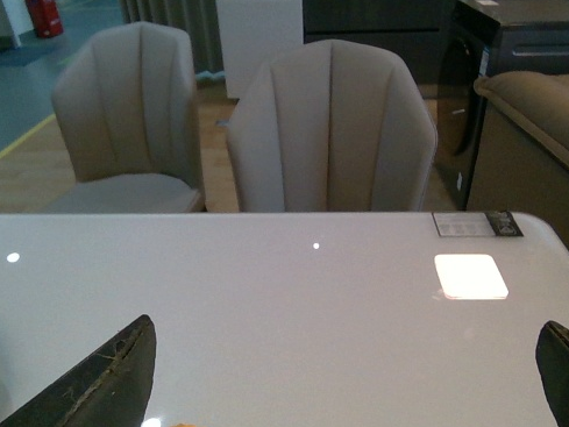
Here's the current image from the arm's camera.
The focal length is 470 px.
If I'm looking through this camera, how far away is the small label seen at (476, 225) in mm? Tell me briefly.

From the viewpoint of this photo, the small label seen at (476, 225) is 764 millimeters away.

